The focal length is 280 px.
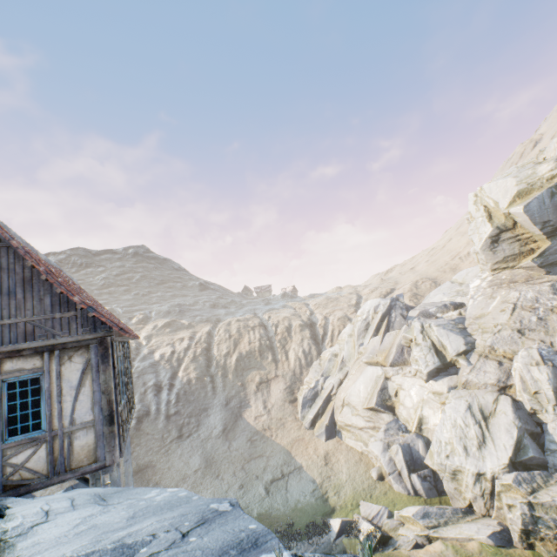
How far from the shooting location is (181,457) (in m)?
24.3

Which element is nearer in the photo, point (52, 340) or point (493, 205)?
point (52, 340)

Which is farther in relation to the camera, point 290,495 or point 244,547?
point 290,495

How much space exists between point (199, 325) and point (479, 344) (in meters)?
44.8

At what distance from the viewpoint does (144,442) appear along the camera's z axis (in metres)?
25.8

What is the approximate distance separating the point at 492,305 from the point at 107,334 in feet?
87.1

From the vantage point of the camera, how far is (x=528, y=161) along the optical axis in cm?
2441

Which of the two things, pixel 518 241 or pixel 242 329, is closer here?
pixel 518 241

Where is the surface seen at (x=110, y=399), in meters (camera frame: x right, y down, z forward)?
(-4.15, 3.00, 6.87)

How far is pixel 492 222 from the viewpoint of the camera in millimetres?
24703

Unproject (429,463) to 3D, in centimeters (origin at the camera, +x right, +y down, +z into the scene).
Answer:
(951, 1165, 1755)

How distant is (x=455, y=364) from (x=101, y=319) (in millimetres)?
23532

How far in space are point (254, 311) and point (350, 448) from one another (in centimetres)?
4322

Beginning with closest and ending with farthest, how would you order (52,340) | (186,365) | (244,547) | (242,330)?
(244,547) → (52,340) → (186,365) → (242,330)

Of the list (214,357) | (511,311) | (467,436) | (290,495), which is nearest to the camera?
(467,436)

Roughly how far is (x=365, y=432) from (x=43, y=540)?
23047 mm

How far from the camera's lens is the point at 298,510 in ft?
58.3

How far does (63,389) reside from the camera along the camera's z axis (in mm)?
6547

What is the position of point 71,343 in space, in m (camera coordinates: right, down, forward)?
(-5.01, 1.57, 6.75)

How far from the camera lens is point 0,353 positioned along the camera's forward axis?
6.20 meters

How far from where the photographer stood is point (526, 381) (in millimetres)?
16672

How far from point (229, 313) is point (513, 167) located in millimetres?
51550

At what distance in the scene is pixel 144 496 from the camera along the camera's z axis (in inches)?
196
